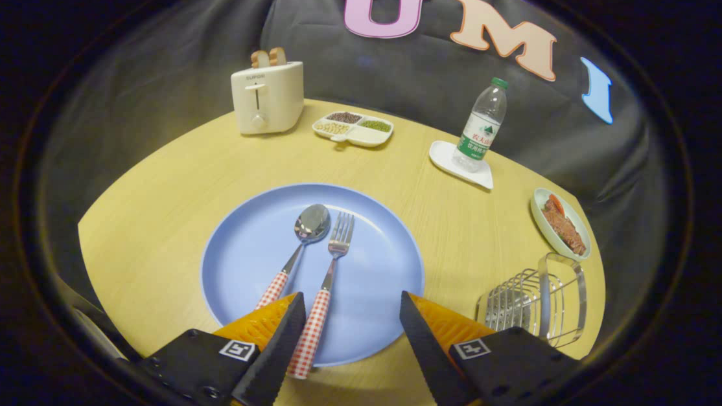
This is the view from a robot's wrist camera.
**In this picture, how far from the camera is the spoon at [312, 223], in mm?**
I'd estimate 228 millimeters.

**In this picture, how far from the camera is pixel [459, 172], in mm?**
I'd estimate 383 millimeters.

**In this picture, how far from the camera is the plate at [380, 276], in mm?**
I'd estimate 200 millimeters.

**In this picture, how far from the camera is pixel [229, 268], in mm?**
I'd estimate 175 millimeters.

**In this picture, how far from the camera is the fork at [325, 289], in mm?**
I'd estimate 171 millimeters.

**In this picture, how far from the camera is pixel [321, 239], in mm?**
I'd estimate 226 millimeters.

